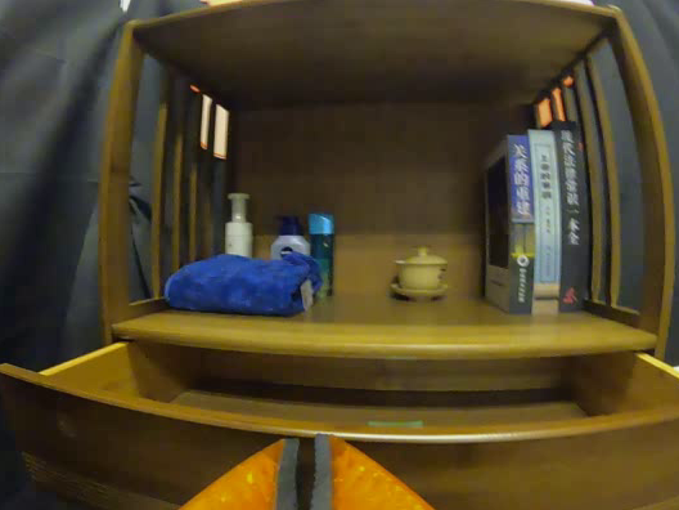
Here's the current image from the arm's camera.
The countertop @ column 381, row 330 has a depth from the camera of 17 inches.
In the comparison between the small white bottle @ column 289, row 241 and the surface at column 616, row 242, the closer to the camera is the surface at column 616, row 242.
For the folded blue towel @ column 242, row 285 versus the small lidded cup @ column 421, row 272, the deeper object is the small lidded cup.
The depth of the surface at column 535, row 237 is 19 inches.
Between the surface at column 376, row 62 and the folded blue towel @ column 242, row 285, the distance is 16 inches.
